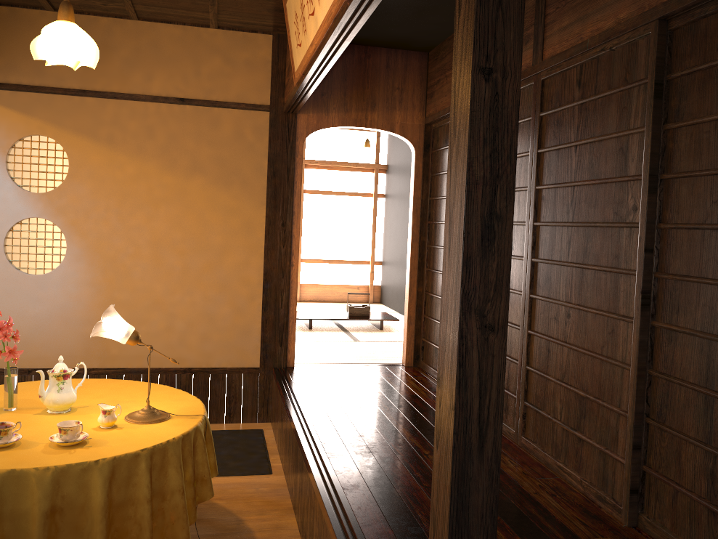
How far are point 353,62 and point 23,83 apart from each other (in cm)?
243

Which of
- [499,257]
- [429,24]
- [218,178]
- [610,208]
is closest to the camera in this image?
[499,257]

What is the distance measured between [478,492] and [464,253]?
1.58 feet

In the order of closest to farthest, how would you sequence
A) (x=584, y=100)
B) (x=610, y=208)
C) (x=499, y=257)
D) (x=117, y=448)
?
(x=499, y=257), (x=117, y=448), (x=610, y=208), (x=584, y=100)

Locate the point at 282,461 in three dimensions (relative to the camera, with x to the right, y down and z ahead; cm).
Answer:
(-50, 125, 423)

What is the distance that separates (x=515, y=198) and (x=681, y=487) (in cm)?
178

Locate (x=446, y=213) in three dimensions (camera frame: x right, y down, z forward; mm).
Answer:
(183, -117, 1352)

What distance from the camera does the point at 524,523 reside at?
2.59 metres

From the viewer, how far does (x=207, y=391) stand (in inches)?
198

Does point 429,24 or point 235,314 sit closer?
point 429,24

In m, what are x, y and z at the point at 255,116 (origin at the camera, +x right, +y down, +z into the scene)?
(-0.80, -1.18, 4.95)

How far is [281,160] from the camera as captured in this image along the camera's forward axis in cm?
500

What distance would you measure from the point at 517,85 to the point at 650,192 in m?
1.50

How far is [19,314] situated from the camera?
470 centimetres

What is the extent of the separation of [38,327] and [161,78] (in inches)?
80.4

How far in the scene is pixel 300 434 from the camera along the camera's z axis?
3.54 m

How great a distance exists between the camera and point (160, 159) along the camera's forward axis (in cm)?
482

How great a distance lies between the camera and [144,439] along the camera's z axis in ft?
8.59

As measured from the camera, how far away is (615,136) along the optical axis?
2.72 metres

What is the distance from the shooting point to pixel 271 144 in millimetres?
4981

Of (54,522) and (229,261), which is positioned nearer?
(54,522)

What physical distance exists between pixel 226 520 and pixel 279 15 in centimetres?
329

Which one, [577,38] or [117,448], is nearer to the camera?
[117,448]
